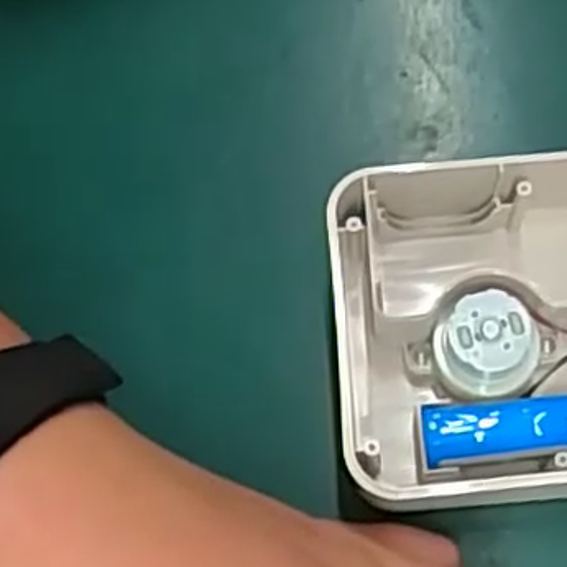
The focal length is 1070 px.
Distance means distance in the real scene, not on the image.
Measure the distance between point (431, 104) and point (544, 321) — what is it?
96 mm

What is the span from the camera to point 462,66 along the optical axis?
37.4cm

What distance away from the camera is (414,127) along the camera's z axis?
14.53 inches

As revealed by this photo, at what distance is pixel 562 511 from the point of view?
0.320 meters

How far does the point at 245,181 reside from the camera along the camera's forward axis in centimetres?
37.4

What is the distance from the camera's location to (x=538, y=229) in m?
0.345

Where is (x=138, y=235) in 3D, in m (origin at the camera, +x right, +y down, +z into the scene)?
(-0.050, -0.017, 0.379)

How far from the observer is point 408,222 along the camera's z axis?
34.4 cm

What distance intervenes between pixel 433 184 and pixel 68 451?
13.2cm

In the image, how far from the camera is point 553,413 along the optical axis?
0.301 metres

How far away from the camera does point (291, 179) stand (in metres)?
0.370

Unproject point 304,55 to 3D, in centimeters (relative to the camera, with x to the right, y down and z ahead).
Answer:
(0.8, -8.1, 38.1)

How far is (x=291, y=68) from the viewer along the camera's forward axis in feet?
1.248

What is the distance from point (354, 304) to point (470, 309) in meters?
0.047

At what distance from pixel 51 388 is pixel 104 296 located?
0.095 meters

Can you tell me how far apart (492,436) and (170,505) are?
3.73 inches

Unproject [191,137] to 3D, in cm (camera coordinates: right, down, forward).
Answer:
(-3.2, -5.2, 38.1)
